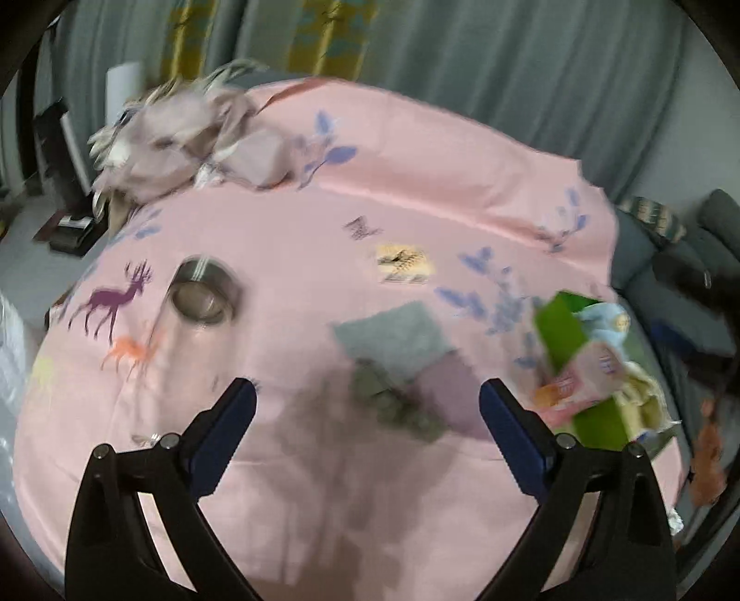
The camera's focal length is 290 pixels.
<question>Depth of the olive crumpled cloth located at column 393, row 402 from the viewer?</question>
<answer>214 mm</answer>
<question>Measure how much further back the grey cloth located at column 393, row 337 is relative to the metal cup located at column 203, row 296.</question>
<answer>73 mm</answer>
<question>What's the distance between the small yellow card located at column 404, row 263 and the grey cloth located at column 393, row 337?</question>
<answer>131 mm</answer>
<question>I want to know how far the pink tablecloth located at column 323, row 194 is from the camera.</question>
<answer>462 mm</answer>
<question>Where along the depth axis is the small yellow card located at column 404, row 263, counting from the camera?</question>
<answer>386 mm</answer>
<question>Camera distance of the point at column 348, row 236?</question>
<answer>394 mm</answer>
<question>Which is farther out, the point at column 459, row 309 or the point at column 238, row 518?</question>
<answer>The point at column 459, row 309</answer>
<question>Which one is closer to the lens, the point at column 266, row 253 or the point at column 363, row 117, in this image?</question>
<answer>The point at column 266, row 253</answer>
